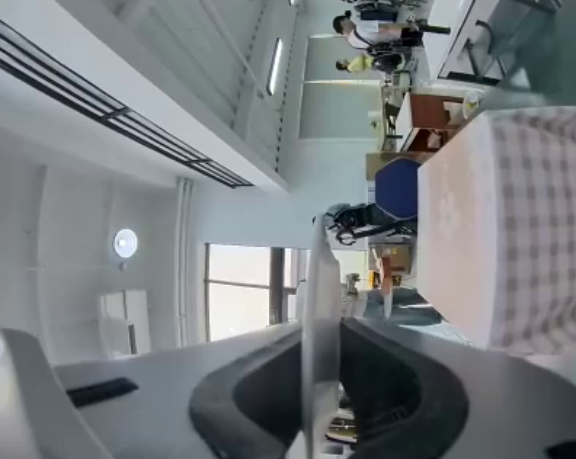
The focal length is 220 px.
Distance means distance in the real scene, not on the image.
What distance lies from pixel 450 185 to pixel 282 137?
14.623 ft

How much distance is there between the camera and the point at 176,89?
152.3 cm

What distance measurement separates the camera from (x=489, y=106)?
0.99 m

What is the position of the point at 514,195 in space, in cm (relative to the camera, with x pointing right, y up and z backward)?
(51.8, 7.1, -34.3)

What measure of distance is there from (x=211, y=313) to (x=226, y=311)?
0.41m

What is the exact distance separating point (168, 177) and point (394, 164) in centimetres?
448.3

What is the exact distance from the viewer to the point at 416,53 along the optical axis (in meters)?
2.89

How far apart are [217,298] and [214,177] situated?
276.8 centimetres

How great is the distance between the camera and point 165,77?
1.39m

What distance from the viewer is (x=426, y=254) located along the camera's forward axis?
814 mm

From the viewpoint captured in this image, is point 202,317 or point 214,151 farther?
point 202,317

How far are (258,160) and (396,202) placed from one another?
219.3cm

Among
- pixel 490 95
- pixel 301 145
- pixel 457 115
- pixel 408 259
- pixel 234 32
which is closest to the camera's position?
pixel 490 95

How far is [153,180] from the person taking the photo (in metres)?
4.06

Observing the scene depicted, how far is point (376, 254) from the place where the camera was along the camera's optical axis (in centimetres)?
346.8

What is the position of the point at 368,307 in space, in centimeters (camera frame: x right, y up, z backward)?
(74.4, -76.0, -197.3)

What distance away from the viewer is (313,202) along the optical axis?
172.24 inches

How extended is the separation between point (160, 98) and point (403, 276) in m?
3.99

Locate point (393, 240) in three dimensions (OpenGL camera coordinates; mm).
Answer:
(1871, -223, -3663)

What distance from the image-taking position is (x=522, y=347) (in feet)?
1.04

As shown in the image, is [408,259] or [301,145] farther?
[301,145]

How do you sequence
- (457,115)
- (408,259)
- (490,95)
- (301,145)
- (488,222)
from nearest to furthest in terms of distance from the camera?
1. (488,222)
2. (490,95)
3. (457,115)
4. (408,259)
5. (301,145)

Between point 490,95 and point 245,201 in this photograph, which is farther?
point 245,201
